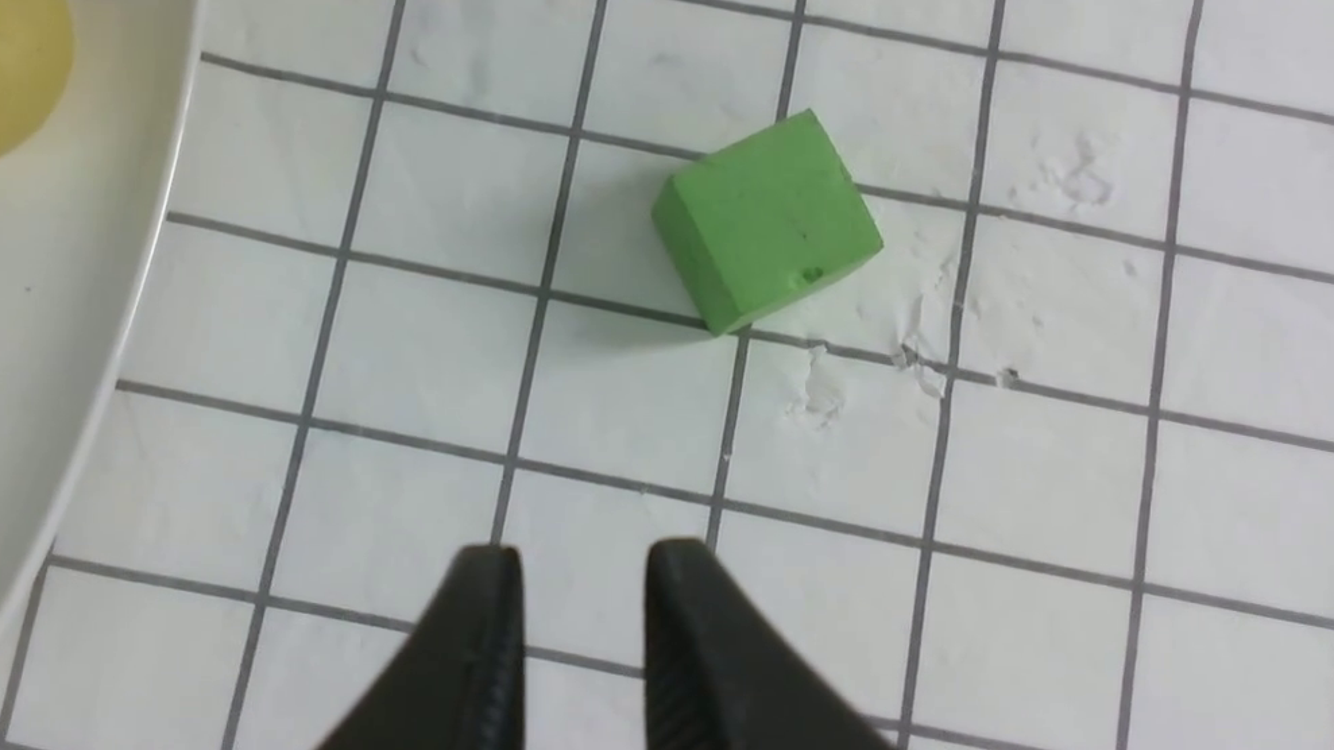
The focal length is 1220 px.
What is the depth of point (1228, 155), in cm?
29.7
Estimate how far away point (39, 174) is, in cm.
28.4
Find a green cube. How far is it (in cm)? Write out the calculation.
Position in the image: (764, 220)
Opposite edges: (727, 148), (801, 295)
Apparent size = √((801 − 727)² + (295 − 148)²) = 165 px
Actual size ≈ 3.4 cm
Depth = focal length × actual size ÷ apparent size = 1220 × 3.4 ÷ 165 = 25.1 cm
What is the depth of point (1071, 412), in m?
0.284
